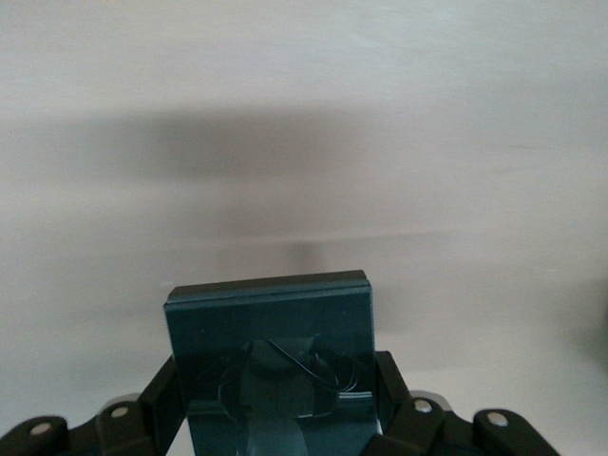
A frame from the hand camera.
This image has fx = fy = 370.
Q1. Is the spot at pixel 14,353 farther from the camera than the spot at pixel 427,192, or is it the other way around?
A: the spot at pixel 427,192
B: the spot at pixel 14,353
A1. B: the spot at pixel 14,353

Q2. Is the spot at pixel 379,311 farther from the camera than the spot at pixel 165,105, or is it the other way around?
A: the spot at pixel 165,105
B: the spot at pixel 379,311
A2. B: the spot at pixel 379,311

Q3. What is the depth value of the spot at pixel 161,145?
A: 0.169 metres
B: 0.079 metres
C: 0.363 metres
A3. A: 0.169 metres

Q4. Camera distance of the spot at pixel 294,254?
A: 0.088 metres
B: 0.188 metres
A4. B: 0.188 metres

Q5. Tell me the distance between the camera and the spot at pixel 465,223.
A: 0.329 metres
B: 0.183 metres
A5. B: 0.183 metres

Q6. What's the spatial distance between the spot at pixel 294,254 and the spot at pixel 165,105?
A: 0.611 metres
B: 0.092 metres
C: 0.173 metres
D: 0.325 metres
A6. B: 0.092 metres

Q7. Distance from the spot at pixel 14,353 to the spot at pixel 465,223?
A: 0.260 metres
B: 0.109 metres
C: 0.168 metres
A7. A: 0.260 metres

